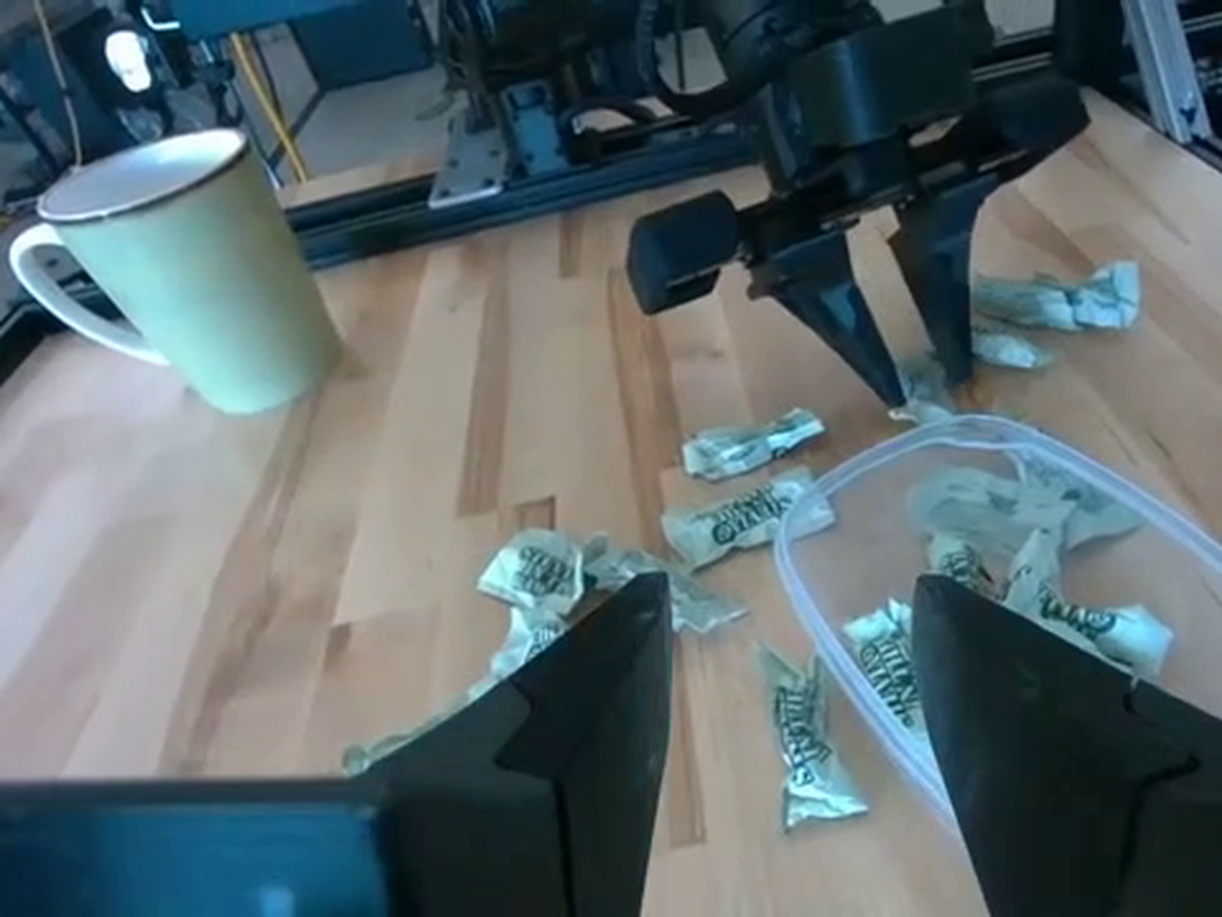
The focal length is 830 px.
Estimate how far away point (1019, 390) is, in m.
0.332
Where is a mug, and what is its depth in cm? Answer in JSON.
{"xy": [166, 220], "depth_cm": 35.5}
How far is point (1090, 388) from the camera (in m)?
0.326
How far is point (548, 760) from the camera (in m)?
0.061
